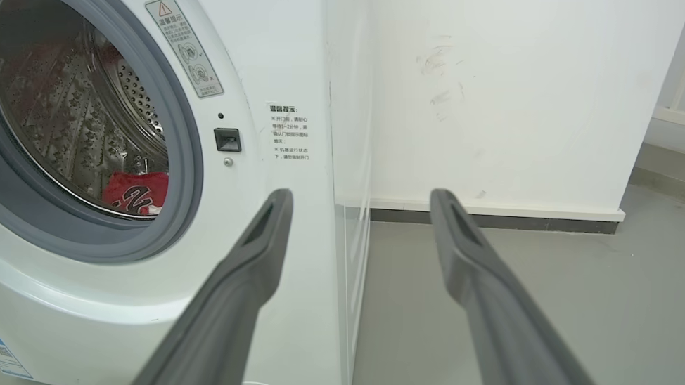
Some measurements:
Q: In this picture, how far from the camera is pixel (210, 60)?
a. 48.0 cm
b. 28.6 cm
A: b
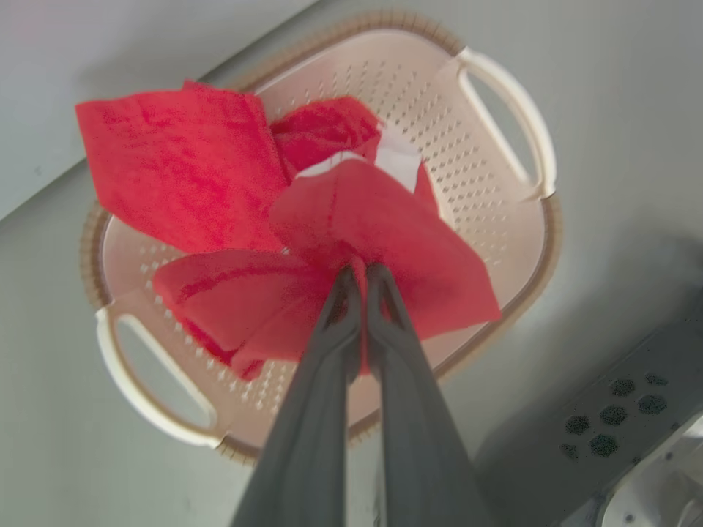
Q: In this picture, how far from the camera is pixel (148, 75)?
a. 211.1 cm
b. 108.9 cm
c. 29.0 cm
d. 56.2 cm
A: c
